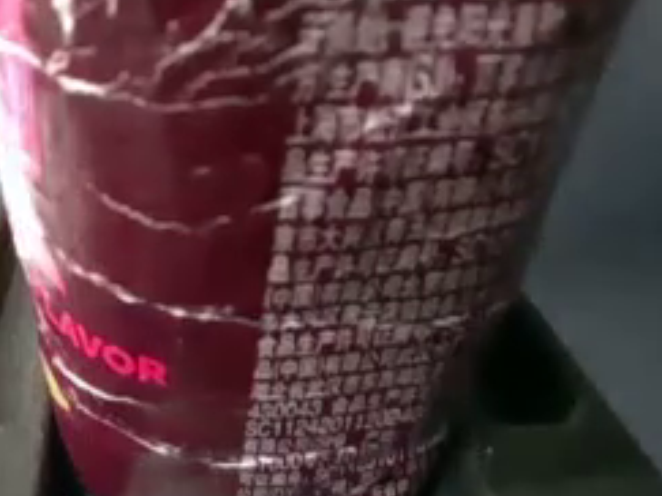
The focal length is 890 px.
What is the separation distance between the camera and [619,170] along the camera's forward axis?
0.31 metres

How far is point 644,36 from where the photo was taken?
361mm

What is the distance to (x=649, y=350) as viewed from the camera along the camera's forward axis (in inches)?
10.48

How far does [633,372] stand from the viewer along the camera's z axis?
0.26 meters

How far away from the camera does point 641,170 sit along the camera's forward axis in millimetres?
312
